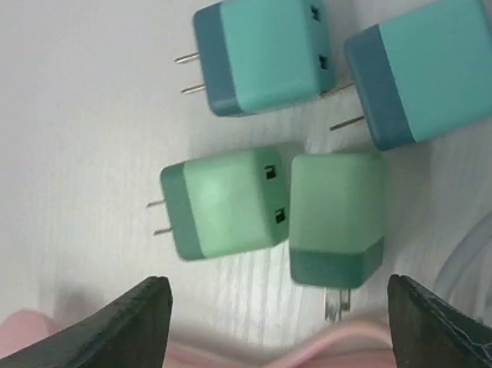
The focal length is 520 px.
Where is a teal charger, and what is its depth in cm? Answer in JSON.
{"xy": [423, 57], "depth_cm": 16.4}
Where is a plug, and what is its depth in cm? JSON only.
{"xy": [261, 52], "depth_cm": 18.4}
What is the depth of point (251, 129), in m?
0.22
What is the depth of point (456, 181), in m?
0.19
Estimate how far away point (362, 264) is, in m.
0.18
